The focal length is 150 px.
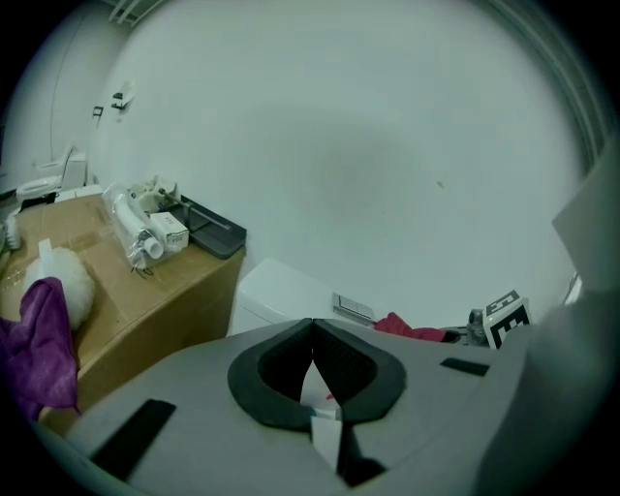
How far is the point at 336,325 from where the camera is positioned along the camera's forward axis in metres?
0.096

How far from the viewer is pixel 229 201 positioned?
37.6 centimetres

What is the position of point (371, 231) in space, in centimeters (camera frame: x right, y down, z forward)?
(15.2, -4.0, 34.8)

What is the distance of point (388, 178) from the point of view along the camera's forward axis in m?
0.303

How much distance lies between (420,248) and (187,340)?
2.150 ft

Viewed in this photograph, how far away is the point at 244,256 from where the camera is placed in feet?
1.386

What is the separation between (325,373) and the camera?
86mm

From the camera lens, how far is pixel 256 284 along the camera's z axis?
21.8 centimetres

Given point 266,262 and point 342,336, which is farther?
point 266,262

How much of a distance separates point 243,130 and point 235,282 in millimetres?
460

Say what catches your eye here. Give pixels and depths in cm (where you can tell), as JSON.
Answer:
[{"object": "pink cloth", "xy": [411, 330]}, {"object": "tank", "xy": [281, 292], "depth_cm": 22.8}]

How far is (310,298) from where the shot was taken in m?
0.243

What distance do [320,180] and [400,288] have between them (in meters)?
0.374

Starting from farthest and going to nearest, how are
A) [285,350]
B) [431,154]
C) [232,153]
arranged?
[232,153] → [431,154] → [285,350]

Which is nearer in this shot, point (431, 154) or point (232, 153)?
point (431, 154)

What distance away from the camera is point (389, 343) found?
2.65 inches

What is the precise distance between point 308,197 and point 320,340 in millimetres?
315

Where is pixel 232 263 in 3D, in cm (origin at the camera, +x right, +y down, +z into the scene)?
(-20.9, 4.4, 36.6)
